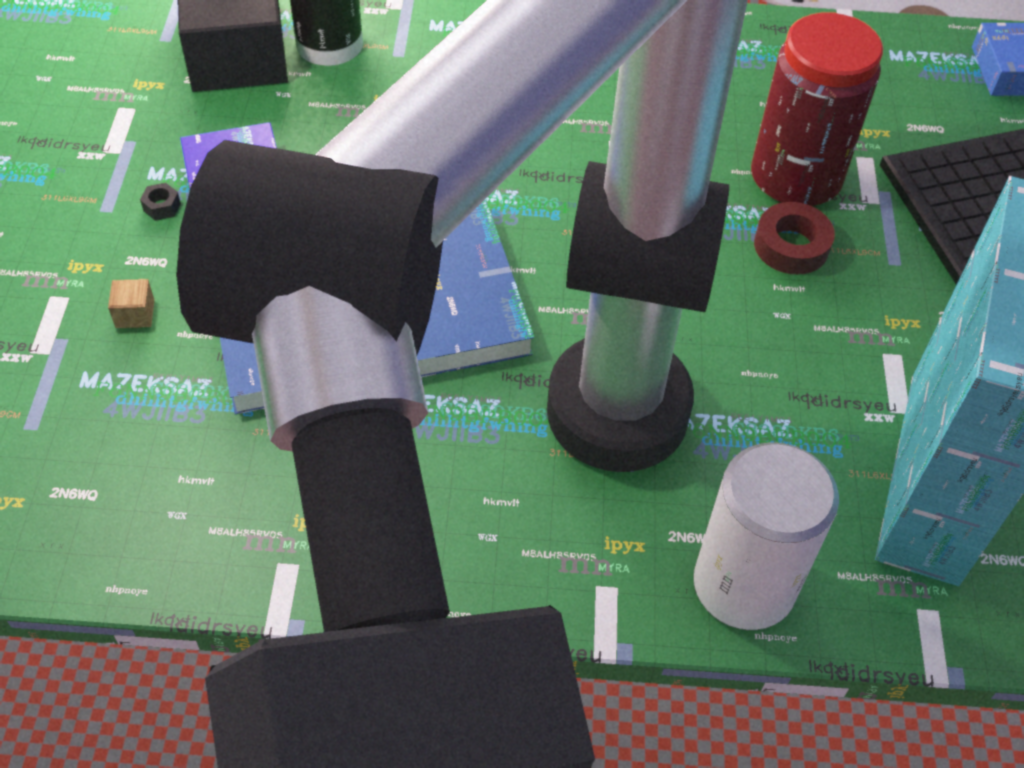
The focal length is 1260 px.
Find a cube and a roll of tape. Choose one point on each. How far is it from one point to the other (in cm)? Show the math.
Cube: at (131, 303), depth ≈ 90.3 cm
Roll of tape: at (788, 252), depth ≈ 95.9 cm
Offset across the image ≈ 48.4 cm
Depth offset = 95.9 - 90.3 = 5.6 cm
Straight-line distance = sqrt(offset across the image^2 + depth offset^2) = sqrt(48.4^2 + 5.6^2) = 48.7 cm
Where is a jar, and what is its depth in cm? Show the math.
Location: (816, 108)
Edges: (783, 201), (845, 15)
Apparent size = sqrt((845 - 783)^2 + (201 - 15)^2) = 196 px
Actual size ≈ 14.8 cm
Distance = focal length * actual size / apparent size = 1260 * 14.8 / 196 = 95.1 cm
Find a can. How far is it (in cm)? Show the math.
Location: (764, 534)
Edges: (712, 512), (814, 560)
Apparent size = sqrt((814 - 712)^2 + (560 - 512)^2) = 113 px
Actual size ≈ 6.4 cm
Distance = focal length * actual size / apparent size = 1260 * 6.4 / 113 = 71.4 cm
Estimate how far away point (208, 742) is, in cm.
149.6
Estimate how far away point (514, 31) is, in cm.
50.2
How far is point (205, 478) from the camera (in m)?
0.850
